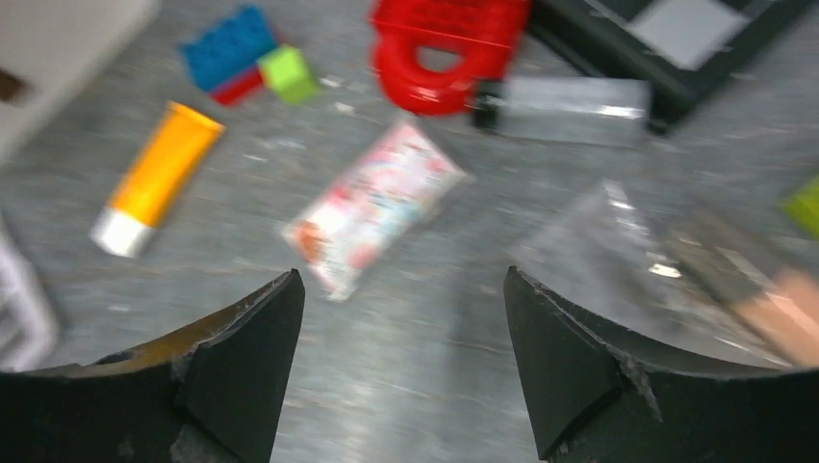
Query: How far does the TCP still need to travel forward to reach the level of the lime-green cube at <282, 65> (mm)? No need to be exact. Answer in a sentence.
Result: Depth-wise, along the approach, the lime-green cube at <282, 65> lies in front of the fingers by 182 mm.
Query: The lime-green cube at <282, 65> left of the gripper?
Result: yes
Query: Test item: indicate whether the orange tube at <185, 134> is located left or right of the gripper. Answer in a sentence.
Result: In this image, the orange tube at <185, 134> sits on the gripper's left.
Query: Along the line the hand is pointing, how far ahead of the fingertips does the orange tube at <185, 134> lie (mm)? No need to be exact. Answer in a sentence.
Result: Moving straight along its axis, the tool tip reaches the level of the orange tube at <185, 134> after 167 mm.
